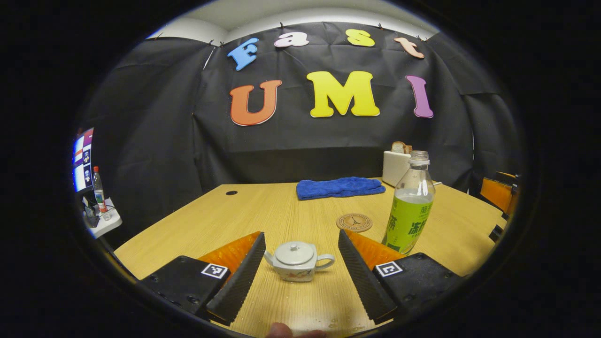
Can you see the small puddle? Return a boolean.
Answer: false
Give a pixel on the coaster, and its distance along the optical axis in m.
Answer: column 354, row 222, 0.33 m
